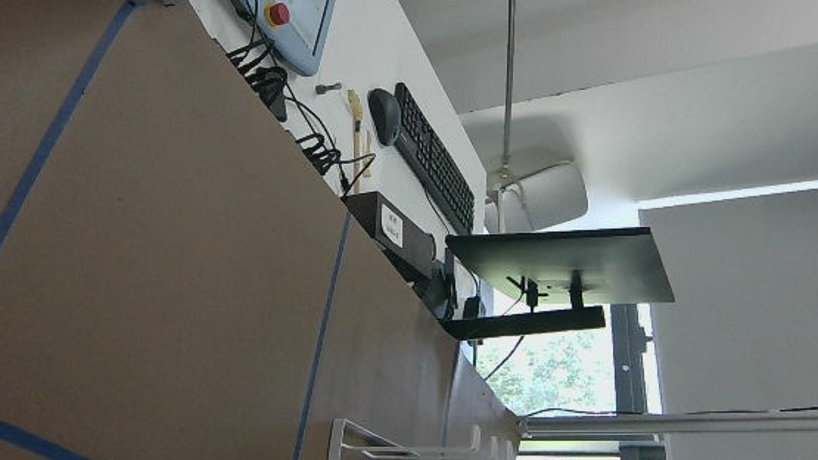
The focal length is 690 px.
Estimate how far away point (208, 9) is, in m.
0.855
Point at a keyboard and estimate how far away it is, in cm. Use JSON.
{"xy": [419, 145], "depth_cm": 140.7}
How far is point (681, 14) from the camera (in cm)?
233.4
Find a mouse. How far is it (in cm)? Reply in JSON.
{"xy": [382, 105], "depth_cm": 124.7}
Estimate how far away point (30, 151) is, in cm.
47.5
